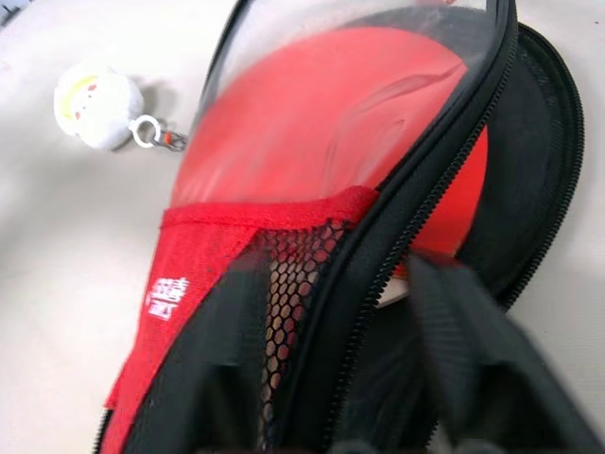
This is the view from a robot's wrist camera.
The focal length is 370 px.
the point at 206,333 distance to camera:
67 mm
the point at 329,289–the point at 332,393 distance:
21 mm
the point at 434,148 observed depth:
93 mm
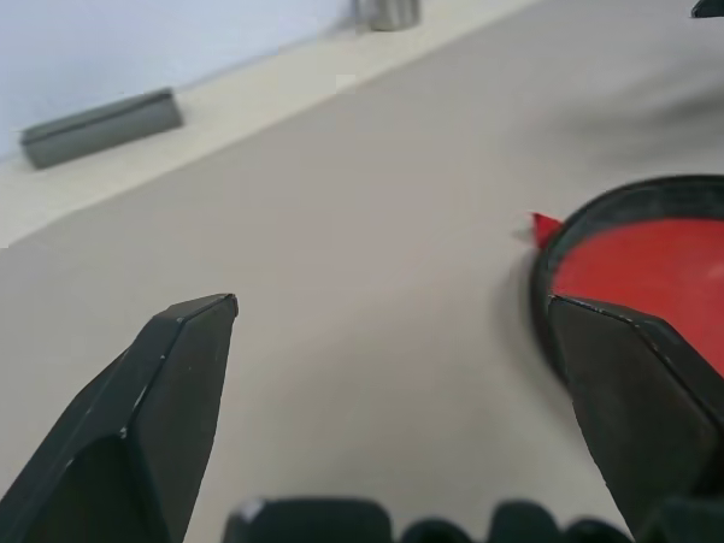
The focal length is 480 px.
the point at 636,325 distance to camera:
77 mm
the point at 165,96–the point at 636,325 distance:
548 mm
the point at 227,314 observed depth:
97 mm
